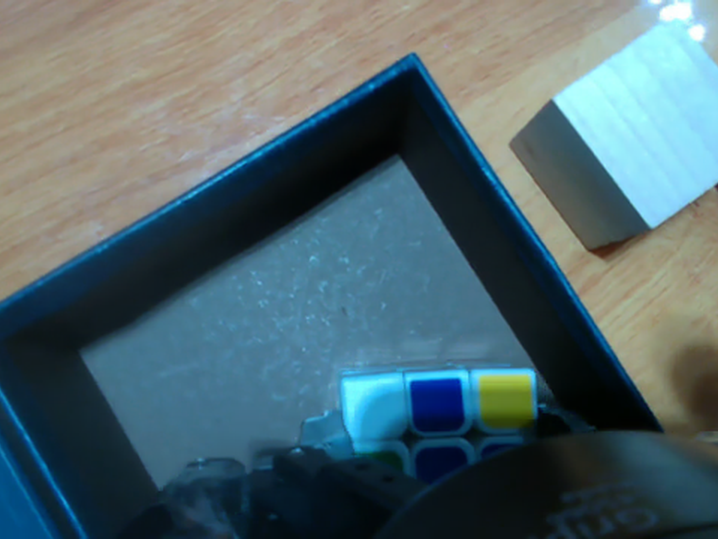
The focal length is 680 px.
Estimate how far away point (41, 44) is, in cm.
26.3
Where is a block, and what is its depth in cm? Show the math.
Location: (651, 129)
Endpoints: (591, 72), (686, 204)
Apparent size = sqrt((686 - 591)**2 + (204 - 72)**2) = 163 px
Actual size ~ 4.9 cm
Distance = focal length * actual size / apparent size = 680 * 4.9 / 163 = 20.4 cm
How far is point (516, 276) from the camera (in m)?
0.211
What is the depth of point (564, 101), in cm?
20.8
